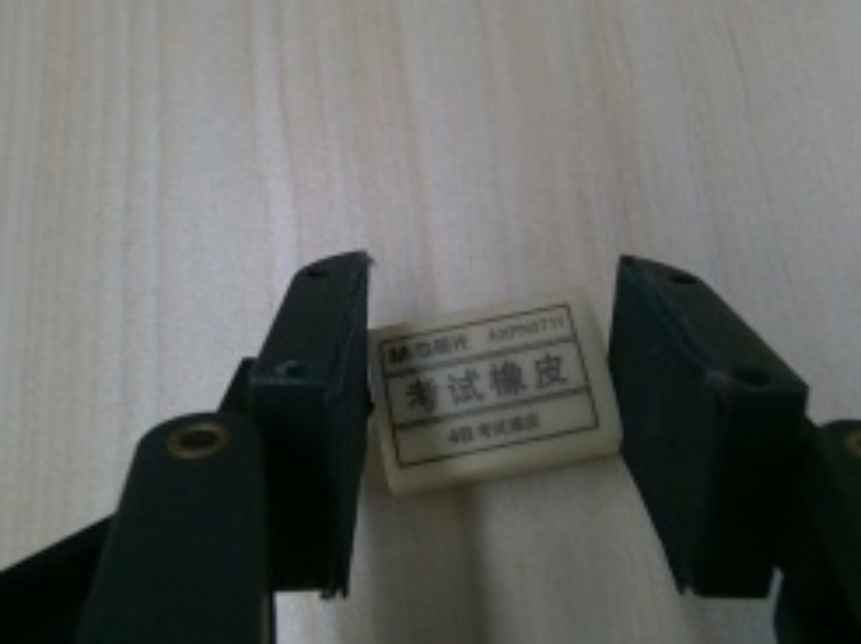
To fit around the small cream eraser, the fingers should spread 1.9 centimeters.
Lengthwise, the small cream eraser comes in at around 2.8 centimeters.
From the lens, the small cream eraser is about 8.8 centimeters away.
